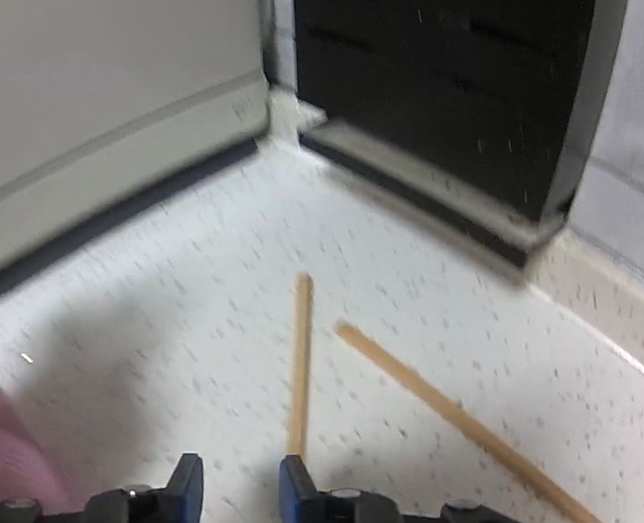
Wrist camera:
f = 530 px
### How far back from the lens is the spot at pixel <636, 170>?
It's roughly 23.4 cm from the lens.

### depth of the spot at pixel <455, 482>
Approximately 21.5 cm.

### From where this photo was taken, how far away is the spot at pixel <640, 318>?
About 25.3 cm.

